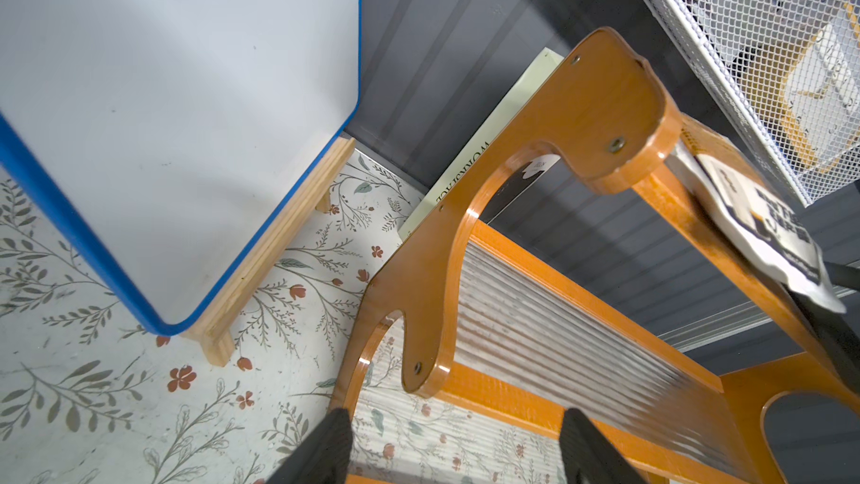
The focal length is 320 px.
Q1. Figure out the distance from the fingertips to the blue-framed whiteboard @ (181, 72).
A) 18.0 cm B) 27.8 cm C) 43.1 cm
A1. A

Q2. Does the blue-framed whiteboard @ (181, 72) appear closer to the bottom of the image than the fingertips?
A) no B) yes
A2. A

